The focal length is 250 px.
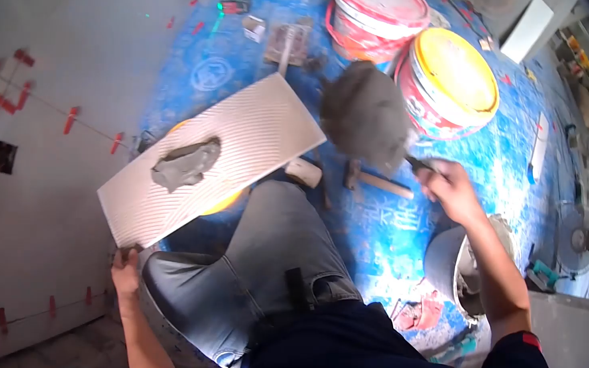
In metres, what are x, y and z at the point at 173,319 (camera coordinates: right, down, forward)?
(-0.267, 0.304, 0.446)

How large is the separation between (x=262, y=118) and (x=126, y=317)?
52.7 centimetres

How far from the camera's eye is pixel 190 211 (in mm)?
523

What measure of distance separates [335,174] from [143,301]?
2.624 feet

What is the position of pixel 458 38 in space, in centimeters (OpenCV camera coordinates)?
(54.2, -47.6, 56.1)

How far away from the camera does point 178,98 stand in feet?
2.734

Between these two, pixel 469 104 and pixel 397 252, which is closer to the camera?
pixel 469 104

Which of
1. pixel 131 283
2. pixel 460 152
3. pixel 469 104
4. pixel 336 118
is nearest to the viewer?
pixel 336 118

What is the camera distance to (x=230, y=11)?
2.804 feet

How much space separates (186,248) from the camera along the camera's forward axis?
0.717m

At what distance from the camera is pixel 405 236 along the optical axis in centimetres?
78.0

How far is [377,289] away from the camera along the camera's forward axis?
747 mm

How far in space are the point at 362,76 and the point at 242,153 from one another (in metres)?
0.348

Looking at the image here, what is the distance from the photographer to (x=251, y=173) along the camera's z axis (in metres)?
0.548

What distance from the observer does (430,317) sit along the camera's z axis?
70.5cm

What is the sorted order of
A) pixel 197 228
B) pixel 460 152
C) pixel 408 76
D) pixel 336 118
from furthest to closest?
pixel 460 152, pixel 197 228, pixel 408 76, pixel 336 118

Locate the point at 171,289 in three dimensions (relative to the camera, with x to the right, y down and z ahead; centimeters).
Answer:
(-27.0, 23.1, 46.1)

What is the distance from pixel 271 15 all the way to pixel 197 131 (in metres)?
0.730

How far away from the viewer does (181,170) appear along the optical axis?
1.581 feet

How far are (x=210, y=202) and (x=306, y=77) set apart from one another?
50.8 cm

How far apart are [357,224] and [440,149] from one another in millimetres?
467

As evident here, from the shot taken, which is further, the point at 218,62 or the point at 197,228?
the point at 218,62
